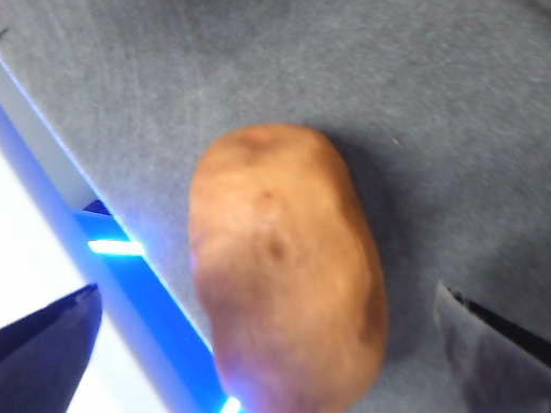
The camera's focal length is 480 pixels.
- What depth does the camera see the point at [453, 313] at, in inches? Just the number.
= 4.7
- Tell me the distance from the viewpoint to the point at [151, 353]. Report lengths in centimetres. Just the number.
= 19.8
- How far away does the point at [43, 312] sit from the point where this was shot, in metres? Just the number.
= 0.096
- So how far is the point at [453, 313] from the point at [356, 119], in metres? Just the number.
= 0.089
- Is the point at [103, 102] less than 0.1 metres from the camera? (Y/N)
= N
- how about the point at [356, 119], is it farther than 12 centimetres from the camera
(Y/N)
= Y
